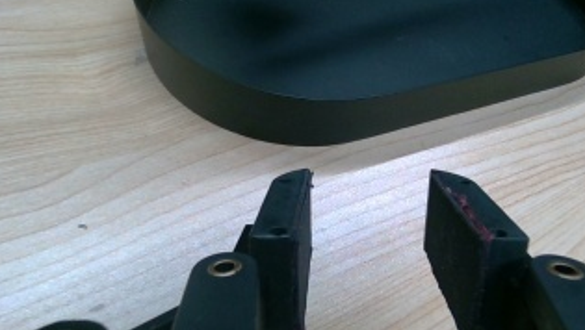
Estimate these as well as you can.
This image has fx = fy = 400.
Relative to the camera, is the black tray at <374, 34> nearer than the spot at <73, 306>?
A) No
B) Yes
A
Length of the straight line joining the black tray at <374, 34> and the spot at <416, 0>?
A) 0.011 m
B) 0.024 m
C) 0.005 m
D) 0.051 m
D
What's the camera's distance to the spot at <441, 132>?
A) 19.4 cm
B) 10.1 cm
A
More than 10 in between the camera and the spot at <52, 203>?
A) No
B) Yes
A
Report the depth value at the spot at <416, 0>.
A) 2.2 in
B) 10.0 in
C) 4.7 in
B
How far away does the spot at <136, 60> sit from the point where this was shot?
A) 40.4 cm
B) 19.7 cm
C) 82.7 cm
B
